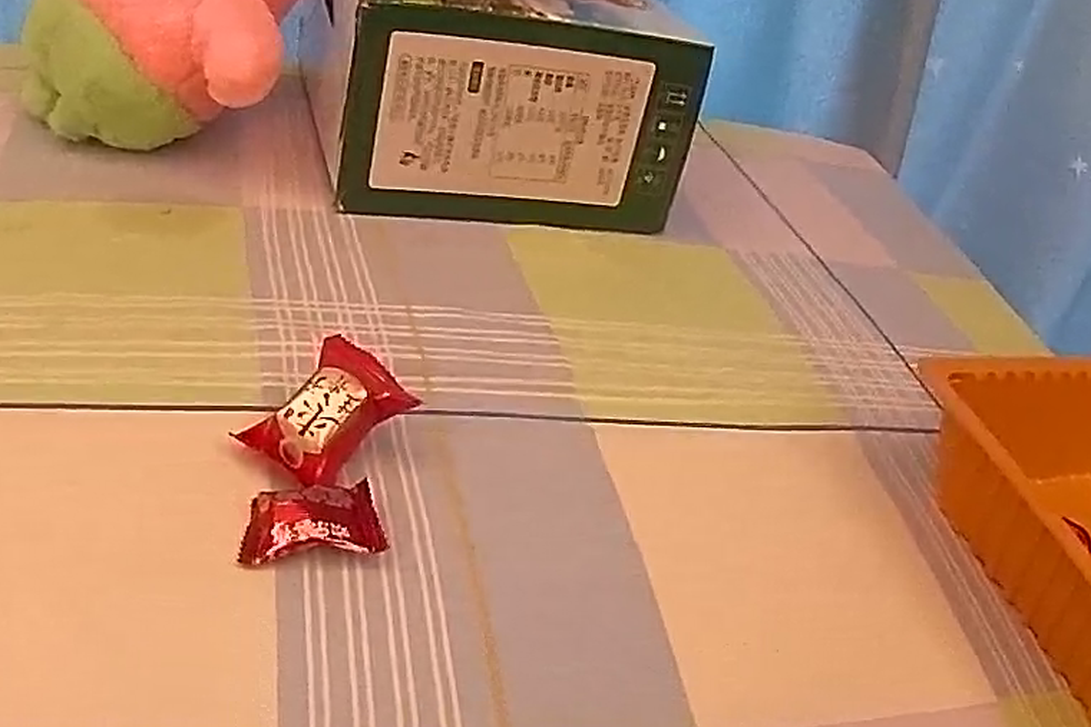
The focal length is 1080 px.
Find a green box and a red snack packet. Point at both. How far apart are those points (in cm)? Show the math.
Green box: pixel (545, 95), depth ≈ 56.1 cm
Red snack packet: pixel (314, 432), depth ≈ 41.4 cm
Difference in the image plane ≈ 22.5 cm
Depth difference = 56.1 - 41.4 = 14.7 cm
Distance = √(difference in the image plane² + depth difference²) = √(22.5² + 14.7²) = 26.9 cm
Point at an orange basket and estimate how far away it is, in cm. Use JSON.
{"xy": [1047, 445], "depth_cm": 51.5}
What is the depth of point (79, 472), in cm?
40.8
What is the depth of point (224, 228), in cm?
55.6
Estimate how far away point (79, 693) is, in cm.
33.7
